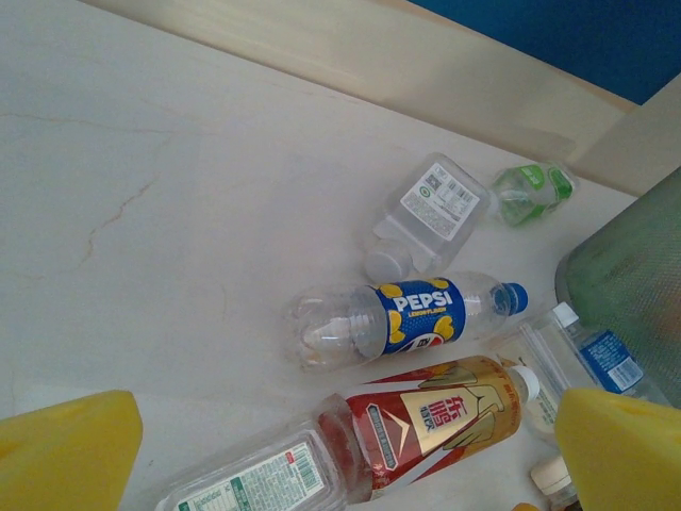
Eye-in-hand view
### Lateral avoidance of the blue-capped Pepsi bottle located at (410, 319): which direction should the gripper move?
left

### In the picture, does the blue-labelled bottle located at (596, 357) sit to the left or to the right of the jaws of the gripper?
right

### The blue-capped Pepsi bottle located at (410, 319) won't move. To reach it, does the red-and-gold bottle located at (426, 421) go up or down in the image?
up

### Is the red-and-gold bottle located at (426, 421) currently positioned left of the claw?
nope

